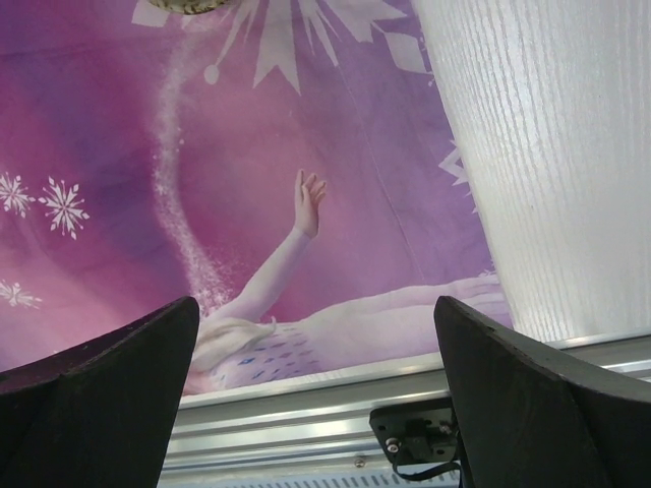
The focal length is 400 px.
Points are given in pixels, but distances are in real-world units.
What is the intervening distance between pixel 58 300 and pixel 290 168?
0.786 ft

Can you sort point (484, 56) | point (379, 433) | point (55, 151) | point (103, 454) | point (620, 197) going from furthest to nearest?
point (379, 433), point (55, 151), point (620, 197), point (484, 56), point (103, 454)

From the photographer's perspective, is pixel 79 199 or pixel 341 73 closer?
pixel 341 73

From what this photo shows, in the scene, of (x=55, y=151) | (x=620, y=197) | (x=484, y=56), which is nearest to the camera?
(x=484, y=56)

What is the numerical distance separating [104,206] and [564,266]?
1.019 feet

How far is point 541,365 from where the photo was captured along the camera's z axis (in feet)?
0.273

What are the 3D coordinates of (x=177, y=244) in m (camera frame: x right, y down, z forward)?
(-0.106, -0.002, 0.286)

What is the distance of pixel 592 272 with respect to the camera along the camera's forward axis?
0.824ft

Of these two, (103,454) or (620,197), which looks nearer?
(103,454)

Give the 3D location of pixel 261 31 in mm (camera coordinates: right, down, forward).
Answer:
(-33, -114, 209)

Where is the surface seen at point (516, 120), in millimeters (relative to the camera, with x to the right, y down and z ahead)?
(103, -68, 213)

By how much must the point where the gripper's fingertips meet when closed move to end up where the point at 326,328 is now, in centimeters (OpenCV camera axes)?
(0.4, 4.2, 15.7)

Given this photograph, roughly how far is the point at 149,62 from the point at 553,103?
0.733 feet

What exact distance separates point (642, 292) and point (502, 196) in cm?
11.6

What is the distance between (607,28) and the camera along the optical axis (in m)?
0.187

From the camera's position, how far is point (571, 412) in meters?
0.069

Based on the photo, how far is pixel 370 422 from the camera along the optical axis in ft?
1.149

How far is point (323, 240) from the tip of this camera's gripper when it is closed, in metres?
0.121

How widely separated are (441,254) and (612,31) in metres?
0.142

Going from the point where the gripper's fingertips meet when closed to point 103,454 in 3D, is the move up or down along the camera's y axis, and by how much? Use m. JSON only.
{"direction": "down", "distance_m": 0.024}

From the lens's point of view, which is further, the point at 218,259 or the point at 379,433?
the point at 379,433

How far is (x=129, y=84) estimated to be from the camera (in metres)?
0.234

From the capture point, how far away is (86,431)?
0.078m

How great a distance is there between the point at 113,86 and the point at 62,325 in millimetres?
227

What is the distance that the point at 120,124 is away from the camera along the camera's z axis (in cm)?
24.7

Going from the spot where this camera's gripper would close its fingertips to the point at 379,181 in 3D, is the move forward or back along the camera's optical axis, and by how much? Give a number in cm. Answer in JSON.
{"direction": "forward", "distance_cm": 8.9}

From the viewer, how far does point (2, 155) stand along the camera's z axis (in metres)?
0.271
